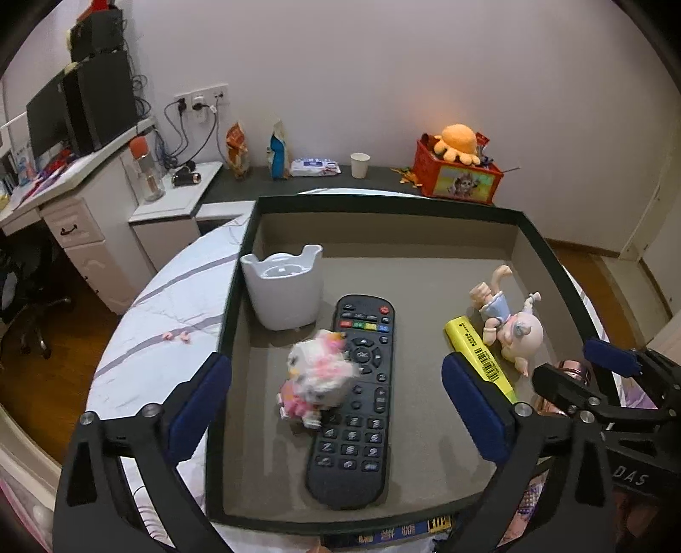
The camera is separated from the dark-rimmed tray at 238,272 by 162 mm.
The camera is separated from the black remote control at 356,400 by 146 mm.
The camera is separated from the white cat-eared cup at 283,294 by 166 mm.
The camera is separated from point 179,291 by 212 mm.
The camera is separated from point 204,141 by 911 mm.
